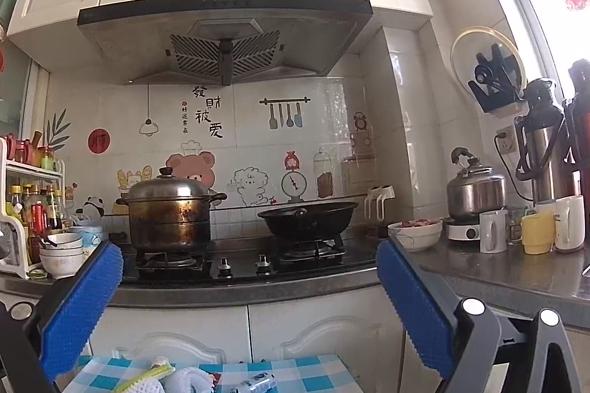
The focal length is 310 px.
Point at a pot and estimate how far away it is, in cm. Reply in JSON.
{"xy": [170, 209], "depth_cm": 83.7}
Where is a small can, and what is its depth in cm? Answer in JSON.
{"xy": [251, 387], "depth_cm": 47.1}
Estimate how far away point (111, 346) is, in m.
0.616
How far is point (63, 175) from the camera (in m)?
1.043
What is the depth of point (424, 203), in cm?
100.8
